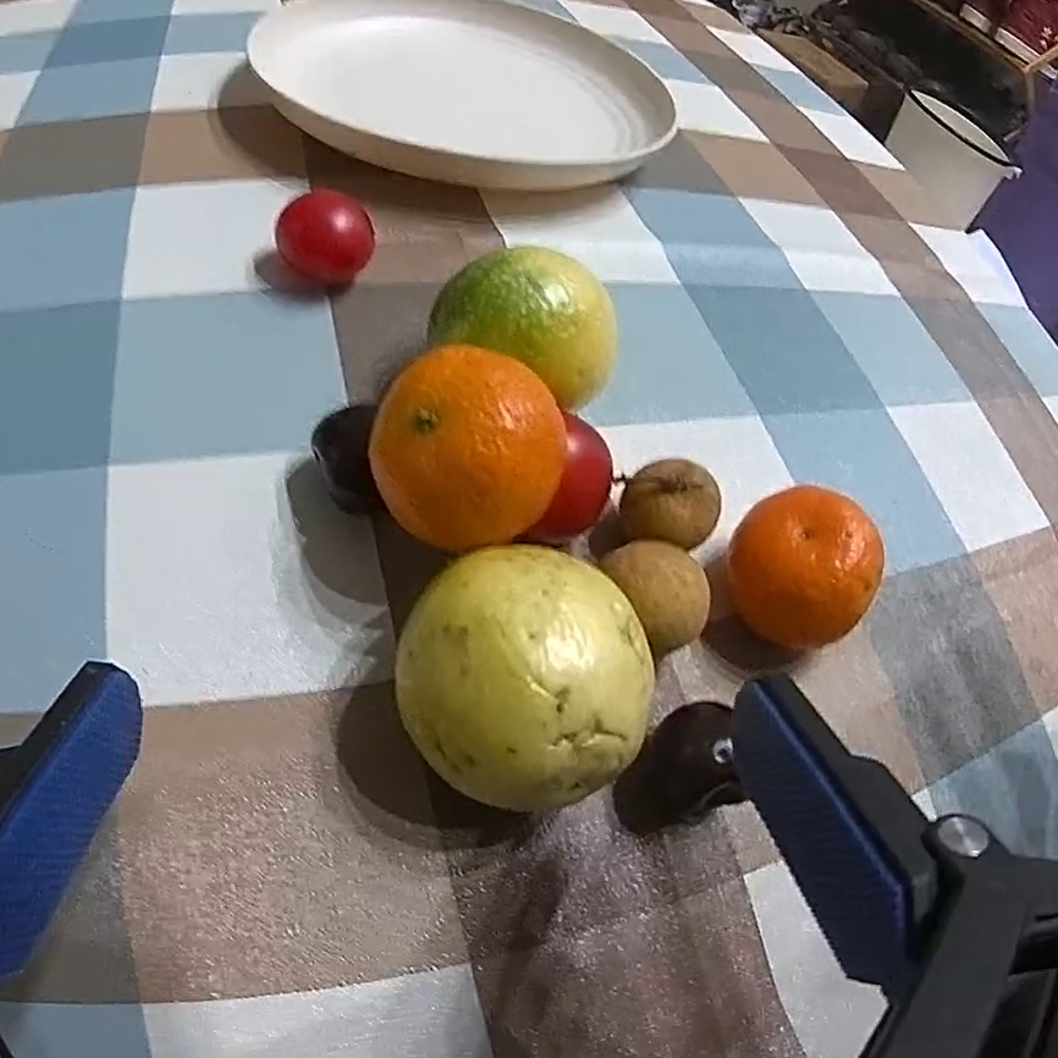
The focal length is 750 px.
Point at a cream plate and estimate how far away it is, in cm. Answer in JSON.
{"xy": [436, 83], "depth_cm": 32.7}
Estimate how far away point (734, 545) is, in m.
0.18
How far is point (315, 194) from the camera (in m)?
0.22
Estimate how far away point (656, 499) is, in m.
0.17
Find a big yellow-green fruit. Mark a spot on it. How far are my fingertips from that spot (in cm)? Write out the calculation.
Where the fingertips would meet: pixel (432, 656), depth ≈ 13.1 cm
Big yellow-green fruit: pixel (524, 673), depth ≈ 11.8 cm
Forward = object depth - fingertip depth = 11.8 - 13.1 = -1.3 cm
Right of the fingertips ≈ 1.5 cm
Down from the fingertips ≈ 0.0 cm
Distance = sqrt(forward^2 + right^2 + down^2) = sqrt((-1.3)^2 + 1.5^2 + 0.0^2) = 2.0 cm
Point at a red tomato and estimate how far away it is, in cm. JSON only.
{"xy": [328, 226], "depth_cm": 21.6}
